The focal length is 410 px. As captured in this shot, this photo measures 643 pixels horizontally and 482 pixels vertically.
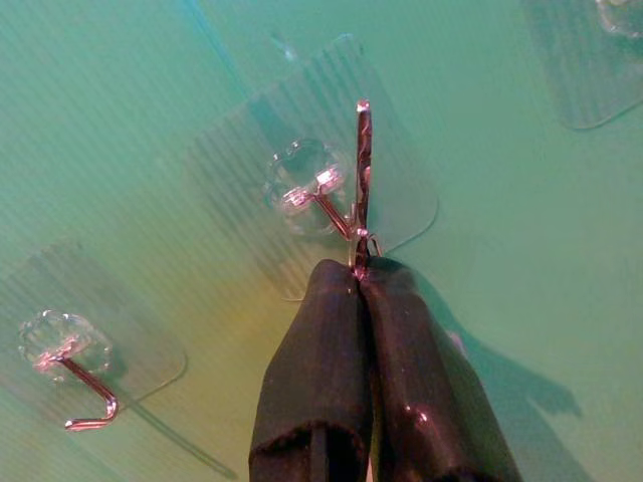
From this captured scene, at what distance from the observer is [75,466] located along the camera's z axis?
0.152 m

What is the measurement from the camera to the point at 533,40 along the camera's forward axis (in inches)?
3.79

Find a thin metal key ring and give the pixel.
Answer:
[364,180]

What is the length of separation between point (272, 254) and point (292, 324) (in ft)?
0.138

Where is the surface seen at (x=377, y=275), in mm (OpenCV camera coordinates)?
(12, 8, 92)

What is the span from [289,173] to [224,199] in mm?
19

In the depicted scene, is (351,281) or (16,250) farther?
(16,250)

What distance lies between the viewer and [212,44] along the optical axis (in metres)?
0.093

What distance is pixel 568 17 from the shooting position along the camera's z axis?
0.309 ft

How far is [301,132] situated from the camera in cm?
10.2

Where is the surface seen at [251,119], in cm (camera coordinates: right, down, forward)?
(-1.8, -3.0, 10.1)

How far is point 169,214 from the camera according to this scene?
0.110 metres

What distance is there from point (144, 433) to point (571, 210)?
15.8cm

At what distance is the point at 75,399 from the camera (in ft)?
0.448

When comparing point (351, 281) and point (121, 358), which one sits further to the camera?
point (121, 358)

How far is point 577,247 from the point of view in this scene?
0.120m

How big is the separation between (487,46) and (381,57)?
0.025m
